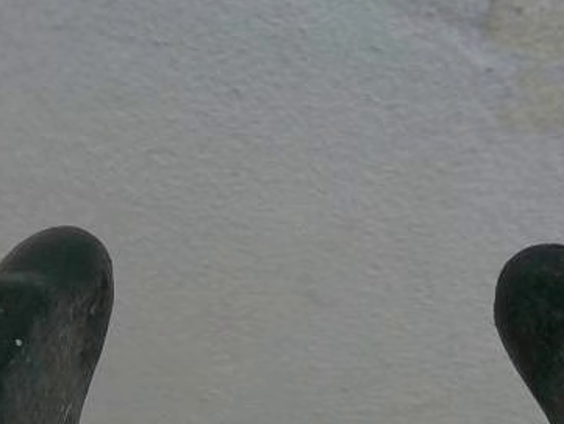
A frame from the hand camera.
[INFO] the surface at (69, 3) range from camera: 0.20 m
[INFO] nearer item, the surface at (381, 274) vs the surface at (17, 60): The surface at (17, 60)
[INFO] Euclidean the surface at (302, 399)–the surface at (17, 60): 0.19 m
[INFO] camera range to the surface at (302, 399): 0.30 m
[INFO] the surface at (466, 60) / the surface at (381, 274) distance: 0.09 m
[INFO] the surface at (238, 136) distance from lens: 0.22 m
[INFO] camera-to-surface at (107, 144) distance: 0.23 m
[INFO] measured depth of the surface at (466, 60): 0.20 m
